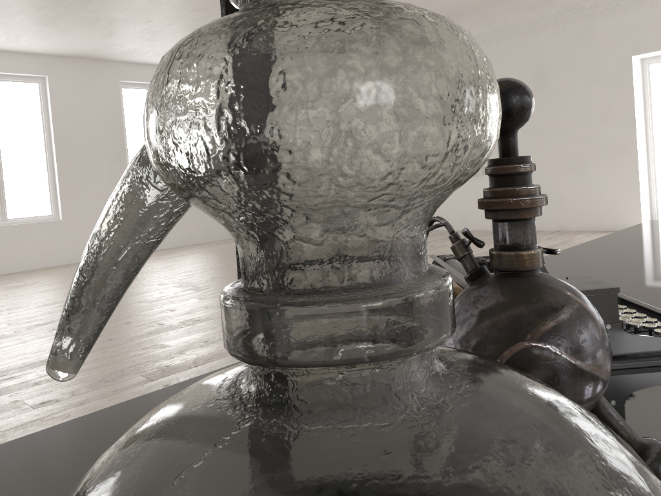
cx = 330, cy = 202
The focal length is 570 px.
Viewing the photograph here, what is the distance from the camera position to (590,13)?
8.75 metres

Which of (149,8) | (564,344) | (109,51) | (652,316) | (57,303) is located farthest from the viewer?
(109,51)

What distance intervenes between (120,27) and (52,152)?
2.96 metres

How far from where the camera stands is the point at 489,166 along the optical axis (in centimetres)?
41

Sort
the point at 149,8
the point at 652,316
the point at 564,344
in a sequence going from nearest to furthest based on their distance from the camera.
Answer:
the point at 564,344, the point at 652,316, the point at 149,8

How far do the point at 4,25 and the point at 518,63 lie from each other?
8111mm

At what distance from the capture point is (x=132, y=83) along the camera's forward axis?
38.3 feet

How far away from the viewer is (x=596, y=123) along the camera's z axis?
8845 millimetres

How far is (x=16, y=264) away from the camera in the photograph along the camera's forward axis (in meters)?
9.89

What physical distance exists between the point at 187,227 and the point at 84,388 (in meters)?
8.97

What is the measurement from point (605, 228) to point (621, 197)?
0.54 meters

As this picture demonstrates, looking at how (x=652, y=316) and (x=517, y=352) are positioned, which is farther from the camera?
(x=652, y=316)

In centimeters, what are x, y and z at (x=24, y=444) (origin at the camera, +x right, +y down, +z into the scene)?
(-32, 25, 60)

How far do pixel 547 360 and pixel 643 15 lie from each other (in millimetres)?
9457

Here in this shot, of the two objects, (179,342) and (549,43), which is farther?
(549,43)

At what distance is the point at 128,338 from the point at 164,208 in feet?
15.7

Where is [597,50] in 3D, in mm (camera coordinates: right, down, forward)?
(4091, -2323, 8745)

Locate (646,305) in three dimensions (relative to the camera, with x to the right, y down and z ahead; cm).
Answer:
(45, 15, 82)

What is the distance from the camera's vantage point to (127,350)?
4244 millimetres

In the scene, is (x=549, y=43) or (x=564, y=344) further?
(x=549, y=43)

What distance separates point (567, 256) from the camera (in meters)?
1.48

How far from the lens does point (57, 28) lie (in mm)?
8824

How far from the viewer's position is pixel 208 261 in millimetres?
9191
